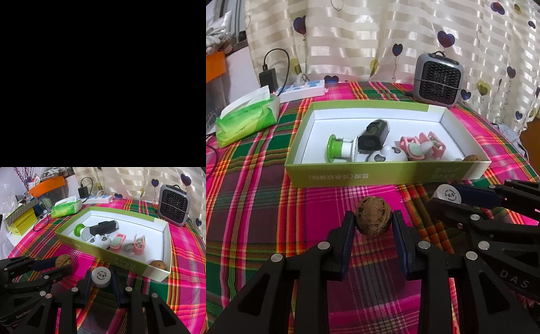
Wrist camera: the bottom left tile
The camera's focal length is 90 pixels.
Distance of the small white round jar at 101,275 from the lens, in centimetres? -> 11.1 cm
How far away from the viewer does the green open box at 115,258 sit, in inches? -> 5.2 in
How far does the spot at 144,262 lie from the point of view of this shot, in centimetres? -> 14.5 cm
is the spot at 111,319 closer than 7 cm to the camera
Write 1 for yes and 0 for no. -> 0
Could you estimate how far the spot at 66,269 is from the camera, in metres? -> 0.120 m
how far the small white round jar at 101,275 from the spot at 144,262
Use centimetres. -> 8.5 cm
